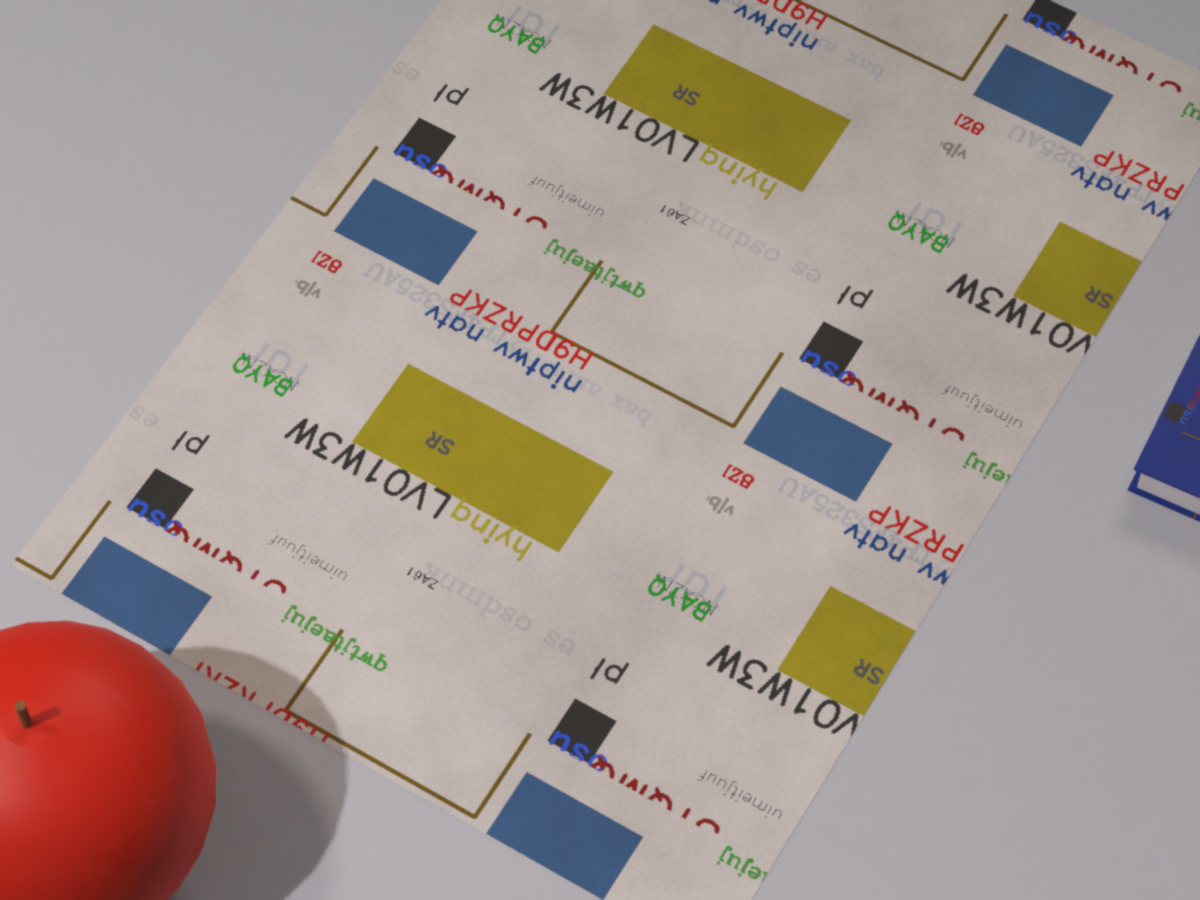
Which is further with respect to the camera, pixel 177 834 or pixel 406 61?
pixel 406 61

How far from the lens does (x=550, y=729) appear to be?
32.63 inches

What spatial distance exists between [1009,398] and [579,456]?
115 millimetres

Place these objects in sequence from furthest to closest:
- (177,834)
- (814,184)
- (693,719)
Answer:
(814,184) > (693,719) > (177,834)

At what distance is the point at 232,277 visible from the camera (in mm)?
893

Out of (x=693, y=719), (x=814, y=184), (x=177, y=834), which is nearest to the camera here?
(x=177, y=834)

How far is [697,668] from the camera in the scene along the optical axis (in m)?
0.837

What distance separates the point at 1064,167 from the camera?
0.908m

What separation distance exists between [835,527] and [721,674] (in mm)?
52

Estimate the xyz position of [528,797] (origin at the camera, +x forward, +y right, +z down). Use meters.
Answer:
(0.820, -0.018, 0.087)

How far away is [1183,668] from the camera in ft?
2.742

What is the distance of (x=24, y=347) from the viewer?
0.883m

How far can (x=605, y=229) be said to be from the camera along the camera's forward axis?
899mm

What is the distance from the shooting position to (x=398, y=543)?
2.802 ft

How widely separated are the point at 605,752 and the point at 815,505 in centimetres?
8.9

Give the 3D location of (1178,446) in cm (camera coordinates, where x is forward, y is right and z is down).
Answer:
(85.2, 15.0, -0.1)

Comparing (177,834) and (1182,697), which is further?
(1182,697)

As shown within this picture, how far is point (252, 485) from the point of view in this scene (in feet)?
2.829

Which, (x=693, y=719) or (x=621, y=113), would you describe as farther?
(x=621, y=113)

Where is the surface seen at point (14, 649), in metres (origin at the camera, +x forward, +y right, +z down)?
(0.767, -0.136, 0.046)

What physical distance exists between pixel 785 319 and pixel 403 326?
103 millimetres

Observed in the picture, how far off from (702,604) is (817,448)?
0.180 ft

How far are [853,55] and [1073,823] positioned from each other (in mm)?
236
